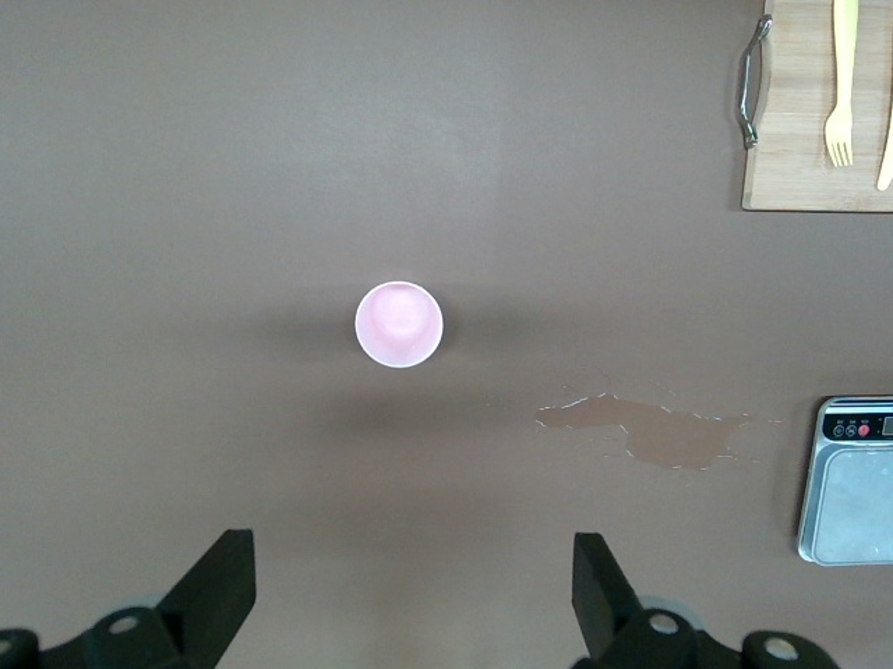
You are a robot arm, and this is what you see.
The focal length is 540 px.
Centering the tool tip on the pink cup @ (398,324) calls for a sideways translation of 4.4 cm left.
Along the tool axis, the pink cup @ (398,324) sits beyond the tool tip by 39.1 cm.
